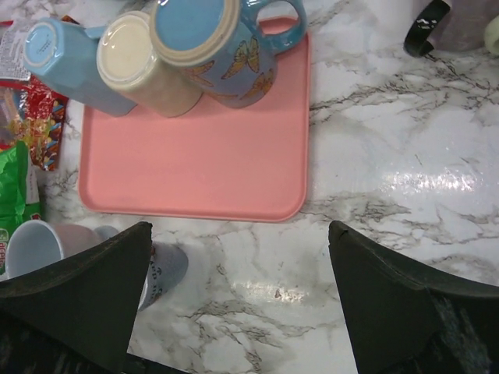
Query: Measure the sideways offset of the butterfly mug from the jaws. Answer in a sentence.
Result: It comes to 0.8 inches to the left.
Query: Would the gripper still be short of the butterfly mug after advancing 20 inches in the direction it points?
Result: no
